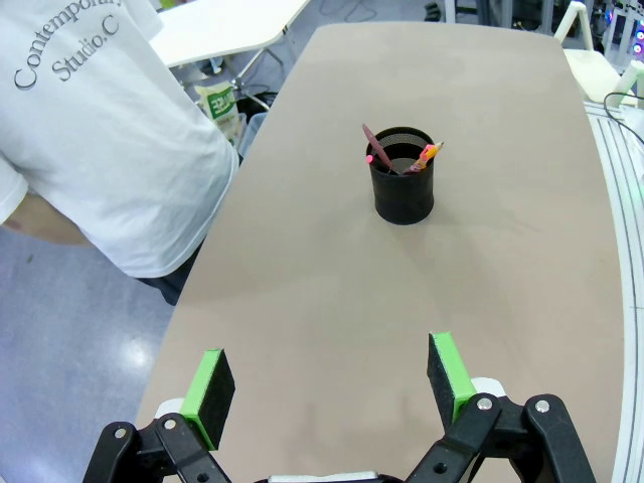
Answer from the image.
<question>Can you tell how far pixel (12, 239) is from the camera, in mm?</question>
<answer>around 2368 millimetres</answer>
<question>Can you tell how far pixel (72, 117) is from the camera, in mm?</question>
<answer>around 405 millimetres</answer>
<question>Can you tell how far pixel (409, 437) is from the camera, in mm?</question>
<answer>around 351 millimetres</answer>
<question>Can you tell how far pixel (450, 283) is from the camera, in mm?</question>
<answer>around 427 millimetres</answer>
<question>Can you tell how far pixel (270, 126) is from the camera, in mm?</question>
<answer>around 645 millimetres</answer>
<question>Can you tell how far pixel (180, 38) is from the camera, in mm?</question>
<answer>around 1035 millimetres</answer>
